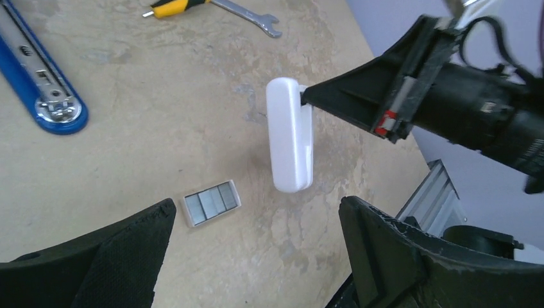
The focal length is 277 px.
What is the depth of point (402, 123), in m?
0.211
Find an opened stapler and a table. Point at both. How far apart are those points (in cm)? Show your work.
Opened stapler: at (290, 135), depth: about 23.7 cm
Table: at (160, 103), depth: about 28.1 cm
Difference in the image plane: about 13.5 cm
Depth difference = 28.1 - 23.7 = 4.4 cm
Total distance = sqrt(difference in the image plane^2 + depth difference^2) = sqrt(13.5^2 + 4.4^2) = 14.2 cm
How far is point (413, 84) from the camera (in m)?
0.206
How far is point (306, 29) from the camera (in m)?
0.455
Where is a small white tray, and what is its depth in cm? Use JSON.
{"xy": [189, 219], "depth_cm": 25.8}
